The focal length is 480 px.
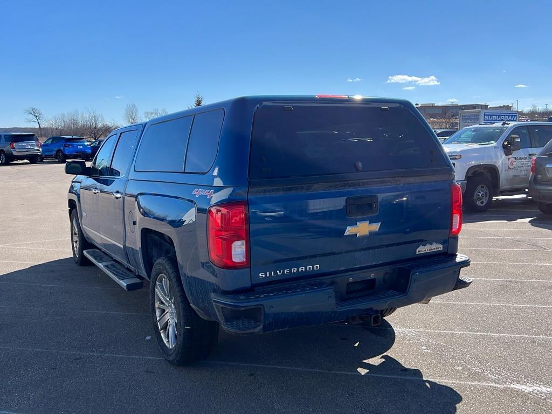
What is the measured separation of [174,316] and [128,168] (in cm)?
179

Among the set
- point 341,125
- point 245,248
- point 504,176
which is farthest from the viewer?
point 504,176

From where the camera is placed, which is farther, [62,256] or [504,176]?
[504,176]

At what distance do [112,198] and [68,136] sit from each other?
2884cm

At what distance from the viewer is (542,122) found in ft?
38.4

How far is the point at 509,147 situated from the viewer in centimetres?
1069

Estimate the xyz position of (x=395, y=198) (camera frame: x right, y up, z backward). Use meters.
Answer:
(0.88, 0.07, -3.54)

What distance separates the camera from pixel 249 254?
3.04 meters

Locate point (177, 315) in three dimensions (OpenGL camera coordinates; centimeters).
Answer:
(-74, -81, -360)

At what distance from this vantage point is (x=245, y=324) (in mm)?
3035

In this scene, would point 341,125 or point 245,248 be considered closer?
point 245,248

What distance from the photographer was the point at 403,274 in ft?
11.8

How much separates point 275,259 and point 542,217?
8.97 meters

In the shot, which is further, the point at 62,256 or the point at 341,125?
the point at 62,256

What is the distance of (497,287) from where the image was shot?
18.2ft

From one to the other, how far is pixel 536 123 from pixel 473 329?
29.7ft

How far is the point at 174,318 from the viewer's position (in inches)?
147

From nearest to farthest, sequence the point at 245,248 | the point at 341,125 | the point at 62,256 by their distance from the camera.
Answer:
1. the point at 245,248
2. the point at 341,125
3. the point at 62,256

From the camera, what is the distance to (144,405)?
3.22 m

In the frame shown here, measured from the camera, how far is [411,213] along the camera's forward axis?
362 cm

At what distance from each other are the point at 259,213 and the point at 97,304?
3.03m

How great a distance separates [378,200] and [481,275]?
3282 mm

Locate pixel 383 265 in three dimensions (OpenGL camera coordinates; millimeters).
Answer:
(795, -435, -3574)
